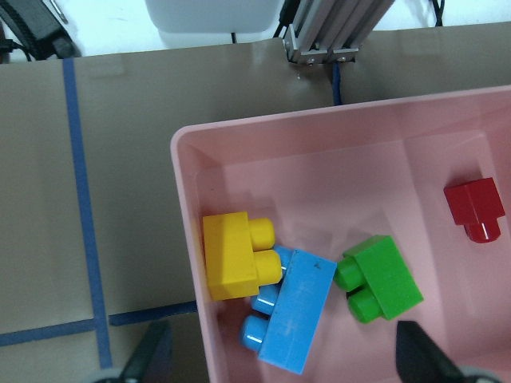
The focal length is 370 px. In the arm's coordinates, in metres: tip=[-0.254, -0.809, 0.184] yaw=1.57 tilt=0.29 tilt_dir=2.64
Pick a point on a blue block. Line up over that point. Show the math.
Blue block: at (283, 337)
Going straight down, the gripper lands at: (252, 289)
Error right in the image ≈ 0.025 m
Error up in the image ≈ -0.040 m
Image right, in the arm's axes = (cos(yaw), sin(yaw)) = (cos(1.57), sin(1.57)) = (0.001, 1.000)
Image up, in the arm's axes = (-sin(yaw), cos(yaw)) = (-1.000, 0.001)
Move = error right × image right + error up × image up = 0.025 × (0.001, 1.000) + (-0.040) × (-1.000, 0.001) = (0.040, 0.025) m
Target = tip + move = (-0.254, -0.809) + (0.040, 0.025) = (-0.214, -0.784) m
Length of the move = √(0.040² + 0.025²) = 0.047 m
Lined up before moving (within 0.02 m)? 0.047 ≥ 0.02, so no
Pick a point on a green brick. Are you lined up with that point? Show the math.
Green brick: at (373, 271)
Going straight down, the gripper lands at: (252, 289)
Error right in the image ≈ 0.104 m
Error up in the image ≈ 0.009 m
Image right, in the arm's axes = (cos(yaw), sin(yaw)) = (cos(1.57), sin(1.57)) = (0.001, 1.000)
Image up, in the arm's axes = (-sin(yaw), cos(yaw)) = (-1.000, 0.001)
Move = error right × image right + error up × image up = 0.104 × (0.001, 1.000) + 0.009 × (-1.000, 0.001) = (-0.009, 0.104) m
Target = tip + move = (-0.254, -0.809) + (-0.009, 0.104) = (-0.263, -0.705) m
Length of the move = √((-0.009)² + 0.104²) = 0.104 m
Lined up (within 0.02 m)? 0.104 ≥ 0.02, so no
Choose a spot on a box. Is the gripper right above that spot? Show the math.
Box: at (339, 175)
Going straight down, the gripper lands at: (252, 289)
Error right in the image ≈ 0.091 m
Error up in the image ≈ 0.098 m
Image right, in the arm's axes = (cos(yaw), sin(yaw)) = (cos(1.57), sin(1.57)) = (0.001, 1.000)
Image up, in the arm's axes = (-sin(yaw), cos(yaw)) = (-1.000, 0.001)
Move = error right × image right + error up × image up = 0.091 × (0.001, 1.000) + 0.098 × (-1.000, 0.001) = (-0.098, 0.091) m
Target = tip + move = (-0.254, -0.809) + (-0.098, 0.091) = (-0.352, -0.718) m
Length of the move = √((-0.098)² + 0.091²) = 0.134 m
Lined up (within 0.02 m)? 0.134 ≥ 0.02, so no
